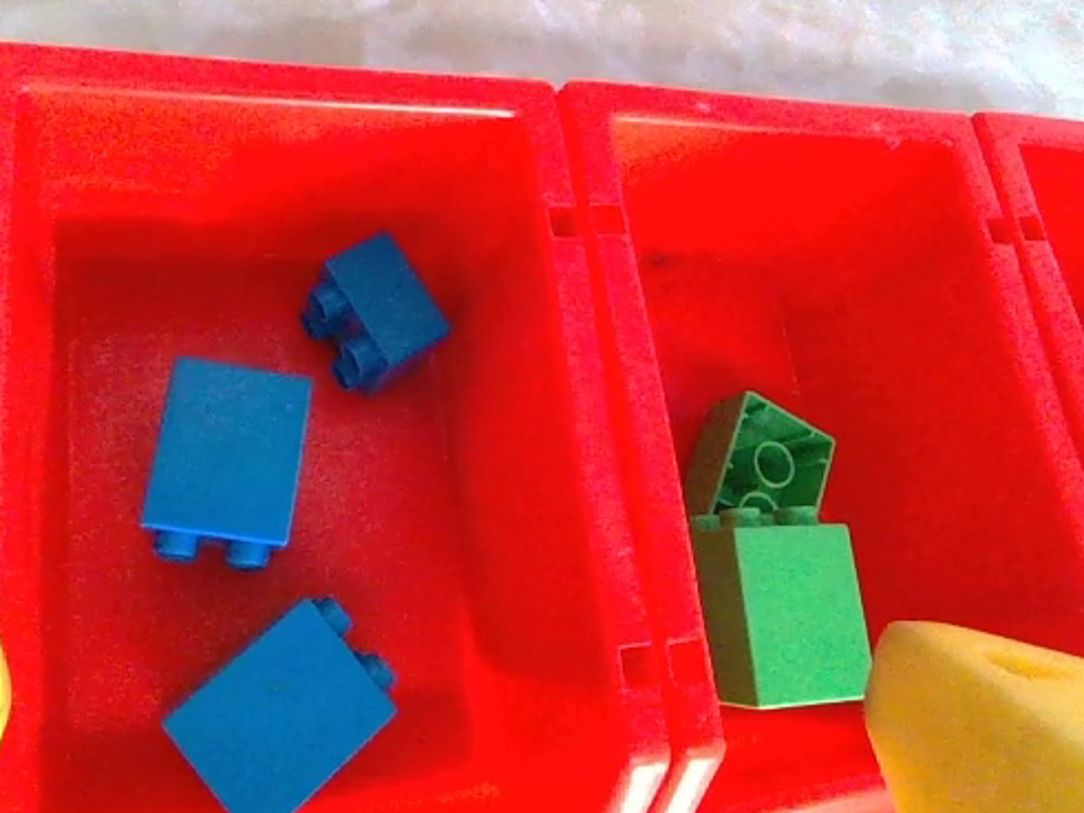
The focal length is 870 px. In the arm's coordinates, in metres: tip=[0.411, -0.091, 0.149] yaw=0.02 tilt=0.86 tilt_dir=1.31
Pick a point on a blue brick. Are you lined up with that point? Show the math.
Blue brick: pixel (290, 712)
Going straight down, the gripper lands at: (287, 665)
Gap right in the image: about 0.001 m
Gap up in the image: about -0.009 m
Image right, in the arm's axes = (cos(yaw), sin(yaw)) = (cos(0.02), sin(0.02)) = (1.000, 0.020)
Image up, in the arm's axes = (-sin(yaw), cos(yaw)) = (-0.020, 1.000)
Move = gap right * image right + gap up * image up = 0.001 * (1.000, 0.020) + (-0.009) * (-0.020, 1.000) = (0.001, -0.009) m
Target = tip + move = (0.411, -0.091) + (0.001, -0.009) = (0.412, -0.100) m
Length of the move = sqrt(0.001^2 + (-0.009)^2) = 0.009 m
Lined up (within 0.02 m)? 0.009 < 0.02, so yes
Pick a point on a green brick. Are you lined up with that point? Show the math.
Green brick: pixel (784, 619)
Going straight down, the gripper lands at: (287, 665)
Gap right in the image: about 0.105 m
Gap up in the image: about 0.011 m
Image right, in the arm's axes = (cos(yaw), sin(yaw)) = (cos(0.02), sin(0.02)) = (1.000, 0.020)
Image up, in the arm's axes = (-sin(yaw), cos(yaw)) = (-0.020, 1.000)
Move = gap right * image right + gap up * image up = 0.105 * (1.000, 0.020) + 0.011 * (-0.020, 1.000) = (0.105, 0.013) m
Target = tip + move = (0.411, -0.091) + (0.105, 0.013) = (0.516, -0.078) m
Length of the move = sqrt(0.105^2 + 0.013^2) = 0.106 m
Lined up (within 0.02 m)? 0.106 >= 0.02, so no
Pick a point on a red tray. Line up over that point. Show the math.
Red tray: pixel (151, 206)
Going straight down, the gripper lands at: (287, 665)
Gap right in the image: about -0.040 m
Gap up in the image: about 0.101 m
Image right, in the arm's axes = (cos(yaw), sin(yaw)) = (cos(0.02), sin(0.02)) = (1.000, 0.020)
Image up, in the arm's axes = (-sin(yaw), cos(yaw)) = (-0.020, 1.000)
Move = gap right * image right + gap up * image up = -0.040 * (1.000, 0.020) + 0.101 * (-0.020, 1.000) = (-0.042, 0.100) m
Target = tip + move = (0.411, -0.091) + (-0.042, 0.100) = (0.369, 0.009) m
Length of the move = sqrt((-0.042)^2 + 0.100^2) = 0.108 m
Lined up before the move (within 0.02 m)? 0.108 >= 0.02, so no
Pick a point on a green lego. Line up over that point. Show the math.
Green lego: pixel (760, 458)
Going straight down, the gripper lands at: (287, 665)
Gap right in the image: about 0.134 m
Gap up in the image: about 0.057 m
Image right, in the arm's axes = (cos(yaw), sin(yaw)) = (cos(0.02), sin(0.02)) = (1.000, 0.020)
Image up, in the arm's axes = (-sin(yaw), cos(yaw)) = (-0.020, 1.000)
Move = gap right * image right + gap up * image up = 0.134 * (1.000, 0.020) + 0.057 * (-0.020, 1.000) = (0.133, 0.060) m
Target = tip + move = (0.411, -0.091) + (0.133, 0.060) = (0.544, -0.031) m
Length of the move = sqrt(0.133^2 + 0.060^2) = 0.146 m
Lined up before the move (within 0.02 m)? 0.146 >= 0.02, so no
